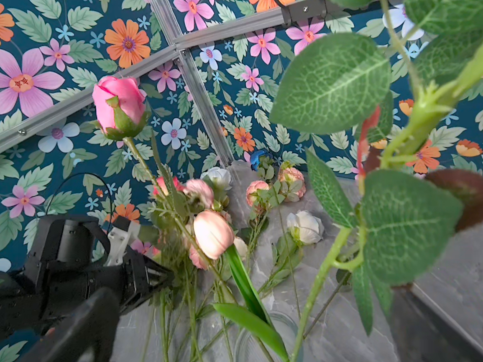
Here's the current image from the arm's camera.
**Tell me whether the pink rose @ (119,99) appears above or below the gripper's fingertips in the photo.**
Above.

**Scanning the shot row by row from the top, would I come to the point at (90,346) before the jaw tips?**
No.

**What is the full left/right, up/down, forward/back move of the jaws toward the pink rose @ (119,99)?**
Left by 12.2cm, up by 0.3cm, forward by 19.3cm.

